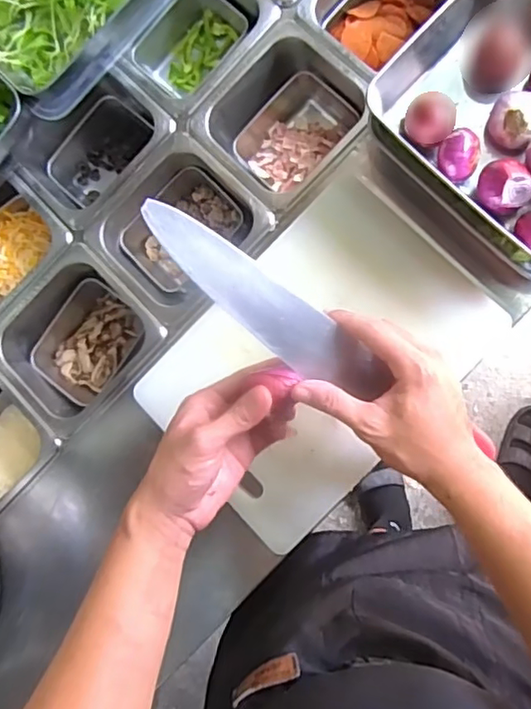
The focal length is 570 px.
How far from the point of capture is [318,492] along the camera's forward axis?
0.615m

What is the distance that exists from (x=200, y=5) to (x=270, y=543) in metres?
0.670

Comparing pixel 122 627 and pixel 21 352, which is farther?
pixel 21 352

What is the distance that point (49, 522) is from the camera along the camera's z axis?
2.294 ft

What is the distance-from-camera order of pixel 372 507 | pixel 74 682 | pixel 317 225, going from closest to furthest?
pixel 74 682 → pixel 317 225 → pixel 372 507

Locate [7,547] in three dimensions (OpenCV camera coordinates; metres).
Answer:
(-0.297, 0.222, 0.696)

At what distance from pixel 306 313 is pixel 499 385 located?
103.4 centimetres

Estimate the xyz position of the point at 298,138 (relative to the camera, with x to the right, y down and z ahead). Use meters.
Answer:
(0.042, -0.272, 0.707)

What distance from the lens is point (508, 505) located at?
0.398m

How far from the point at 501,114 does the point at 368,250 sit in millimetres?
181

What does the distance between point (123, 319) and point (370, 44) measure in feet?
1.493

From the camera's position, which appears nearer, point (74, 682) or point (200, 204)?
point (74, 682)

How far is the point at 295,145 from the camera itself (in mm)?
708

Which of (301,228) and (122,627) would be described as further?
(301,228)

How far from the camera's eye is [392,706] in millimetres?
371

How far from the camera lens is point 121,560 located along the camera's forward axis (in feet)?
1.428

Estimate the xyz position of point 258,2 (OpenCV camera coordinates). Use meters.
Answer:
(-0.008, -0.408, 0.648)

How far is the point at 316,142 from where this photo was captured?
702mm

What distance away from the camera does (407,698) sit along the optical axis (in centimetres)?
38.0

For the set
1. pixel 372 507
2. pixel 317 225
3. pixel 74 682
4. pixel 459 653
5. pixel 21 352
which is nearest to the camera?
pixel 74 682

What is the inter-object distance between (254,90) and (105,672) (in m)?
0.599

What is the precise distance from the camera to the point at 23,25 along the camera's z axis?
2.286 ft

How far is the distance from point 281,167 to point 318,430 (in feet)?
1.113
